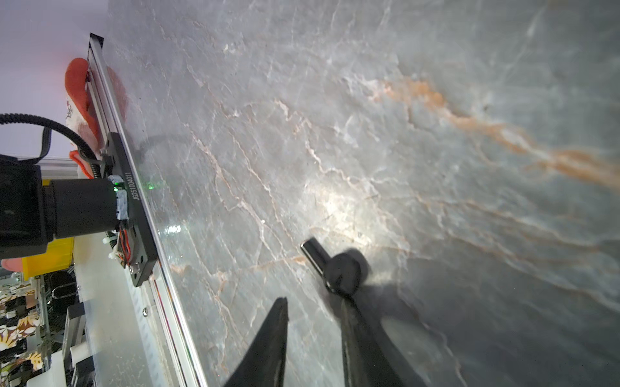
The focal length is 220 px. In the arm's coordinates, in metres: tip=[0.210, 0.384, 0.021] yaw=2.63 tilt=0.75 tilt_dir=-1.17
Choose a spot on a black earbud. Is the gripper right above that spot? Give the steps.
Black earbud: pixel (341, 271)
Spot straight below the gripper: (326, 300)
Error right in the image ≈ 0.011 m
Error up in the image ≈ 0.018 m
Image right, in the arm's axes = (cos(yaw), sin(yaw)) = (cos(2.63), sin(2.63)) = (-0.872, 0.490)
Image up, in the arm's axes = (-sin(yaw), cos(yaw)) = (-0.490, -0.872)
Move = error right × image right + error up × image up = 0.011 × (-0.872, 0.490) + 0.018 × (-0.490, -0.872) = (-0.018, -0.010) m
Target = tip + move = (0.210, 0.384) + (-0.018, -0.010) = (0.192, 0.374) m
Distance to move = √((-0.018)² + (-0.010)²) = 0.021 m
Lined up (within 0.02 m)? 0.021 ≥ 0.02, so no
